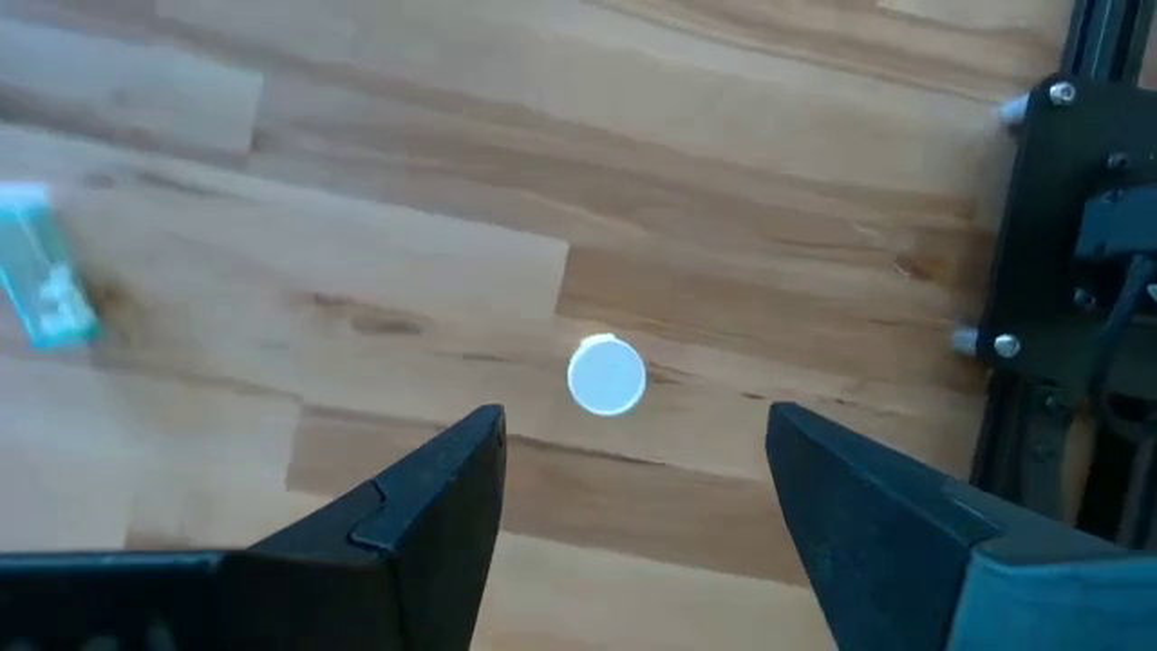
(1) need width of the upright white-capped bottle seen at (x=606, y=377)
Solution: 2.8 centimeters
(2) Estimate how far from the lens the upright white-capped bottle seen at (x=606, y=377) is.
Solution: 20.1 centimeters
